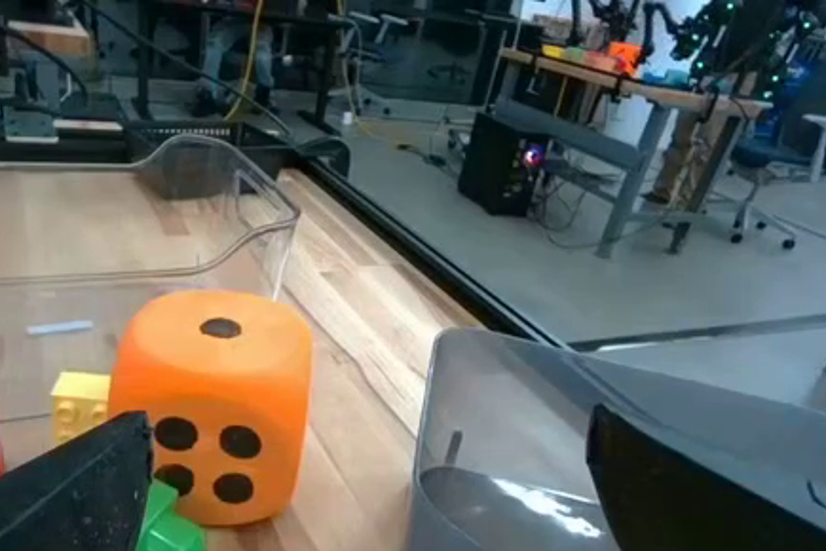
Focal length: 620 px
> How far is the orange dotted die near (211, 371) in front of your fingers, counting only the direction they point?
4.9 in.
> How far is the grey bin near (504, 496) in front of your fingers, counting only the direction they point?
6.9 in.
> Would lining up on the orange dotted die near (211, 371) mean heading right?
No.
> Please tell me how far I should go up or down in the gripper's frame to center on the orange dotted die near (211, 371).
1.6 in down.
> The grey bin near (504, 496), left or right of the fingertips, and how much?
3.2 in to the right.
